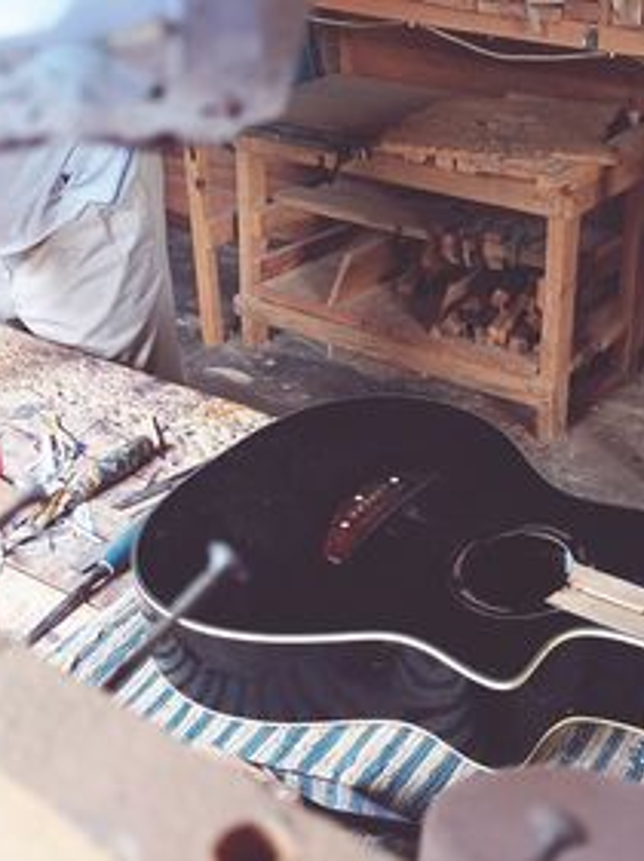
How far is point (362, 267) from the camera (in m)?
3.908
